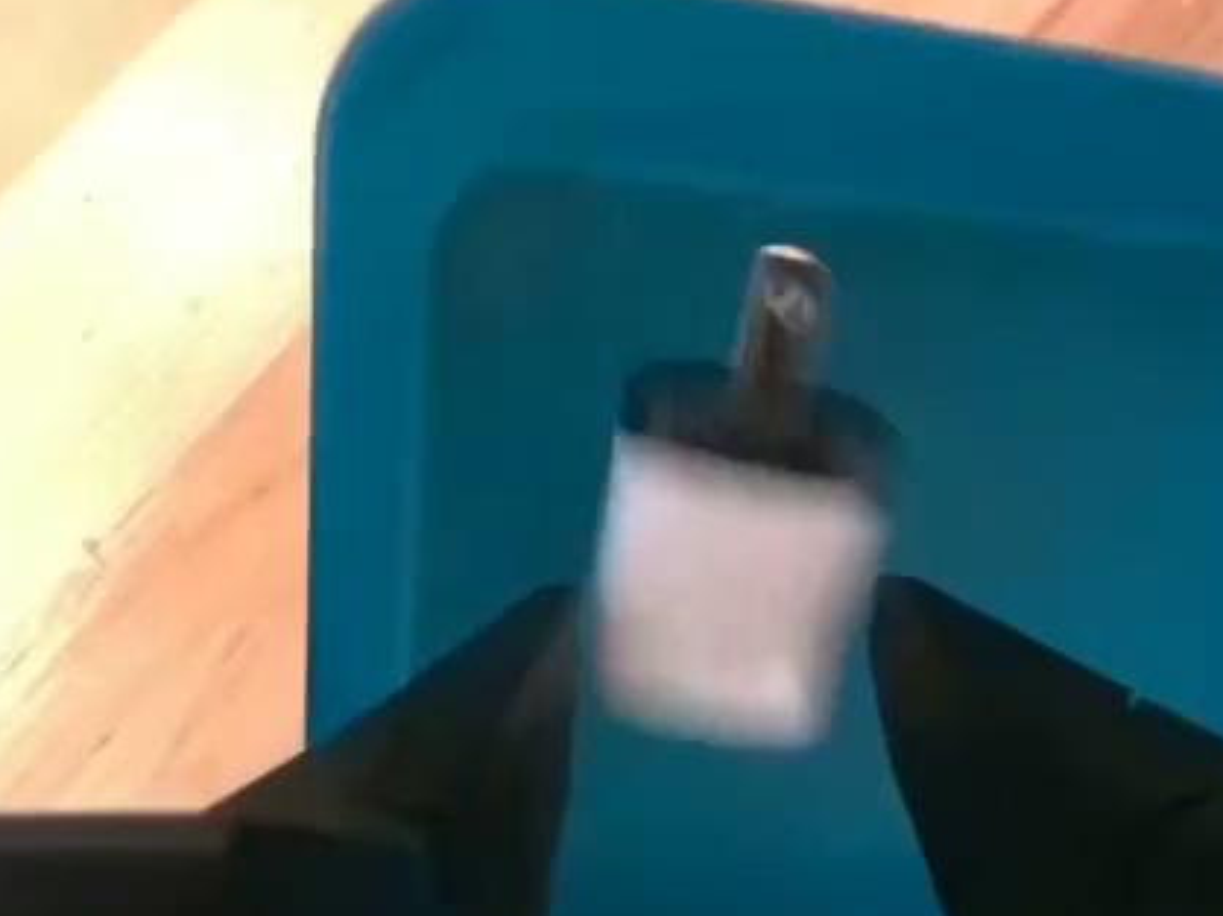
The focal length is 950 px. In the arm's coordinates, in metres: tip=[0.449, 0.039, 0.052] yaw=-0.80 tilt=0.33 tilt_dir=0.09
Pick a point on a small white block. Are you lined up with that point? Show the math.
Small white block: pixel (729, 566)
Where the gripper would land: (737, 621)
Gap right in the image ≈ -0.004 m
Gap up in the image ≈ 0.009 m
Image right, in the arm's axes = (cos(yaw), sin(yaw)) = (cos(-0.80), sin(-0.80)) = (0.697, -0.717)
Image up, in the arm's axes = (-sin(yaw), cos(yaw)) = (0.717, 0.697)
Move = gap right × image right + gap up × image up = -0.004 × (0.697, -0.717) + 0.009 × (0.717, 0.697) = (0.004, 0.009) m
Goal = tip + move = (0.449, 0.039) + (0.004, 0.009) = (0.453, 0.048) m
Length of the move = √(0.004² + 0.009²) = 0.010 m
Lined up (within 0.02 m)? 0.010 < 0.02, so yes
